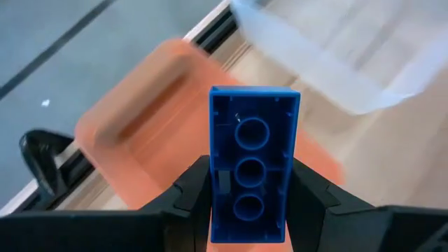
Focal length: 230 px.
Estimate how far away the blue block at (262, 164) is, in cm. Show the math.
Physical size ≈ 3.0 cm
Edges: (211, 164), (292, 164)
Apparent size = 292 - 211 = 81 px
Depth = focal length · physical size / apparent size = 230 · 3.0 / 81 = 8.5 cm
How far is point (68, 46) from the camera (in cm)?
136.2
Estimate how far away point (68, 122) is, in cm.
122.2
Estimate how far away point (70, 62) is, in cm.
132.5
